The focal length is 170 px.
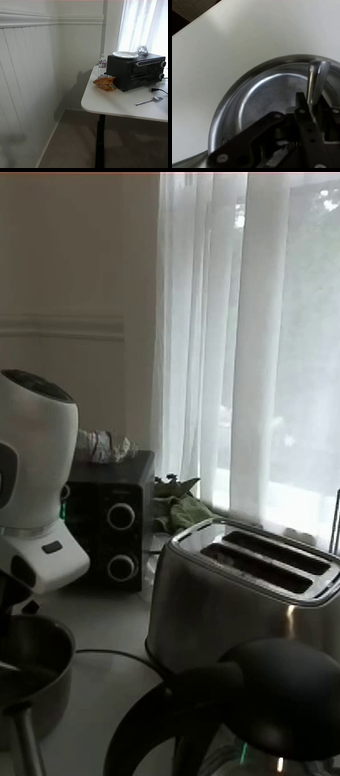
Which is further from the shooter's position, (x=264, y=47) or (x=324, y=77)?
(x=264, y=47)

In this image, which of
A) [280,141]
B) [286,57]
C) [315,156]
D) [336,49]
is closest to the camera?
[315,156]

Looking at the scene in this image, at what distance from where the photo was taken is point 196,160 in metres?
0.23

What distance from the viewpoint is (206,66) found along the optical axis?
0.741ft

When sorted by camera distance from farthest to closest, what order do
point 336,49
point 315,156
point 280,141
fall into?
1. point 336,49
2. point 280,141
3. point 315,156

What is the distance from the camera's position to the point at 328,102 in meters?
0.20

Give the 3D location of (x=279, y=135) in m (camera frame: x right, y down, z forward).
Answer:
(0.016, 0.036, 0.118)

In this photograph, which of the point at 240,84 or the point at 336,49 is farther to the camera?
the point at 336,49

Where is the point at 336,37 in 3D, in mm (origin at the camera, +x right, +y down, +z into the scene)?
(107, -62, 216)

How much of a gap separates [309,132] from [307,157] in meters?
0.02

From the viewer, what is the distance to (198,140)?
0.768 feet

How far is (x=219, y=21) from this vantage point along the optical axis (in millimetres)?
221

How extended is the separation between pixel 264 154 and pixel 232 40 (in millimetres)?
156

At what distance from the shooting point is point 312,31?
8.55 inches

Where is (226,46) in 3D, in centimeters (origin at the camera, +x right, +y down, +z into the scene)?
(-3.6, -4.8, 22.3)

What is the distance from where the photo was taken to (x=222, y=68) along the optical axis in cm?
22.5

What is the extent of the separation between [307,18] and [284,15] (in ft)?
0.10

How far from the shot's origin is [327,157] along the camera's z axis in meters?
0.07

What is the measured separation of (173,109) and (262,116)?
0.11 m

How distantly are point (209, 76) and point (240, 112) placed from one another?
0.06 metres

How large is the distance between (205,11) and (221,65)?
90.7 centimetres

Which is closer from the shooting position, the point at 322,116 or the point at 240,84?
the point at 322,116

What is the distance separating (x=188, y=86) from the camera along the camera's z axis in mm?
229
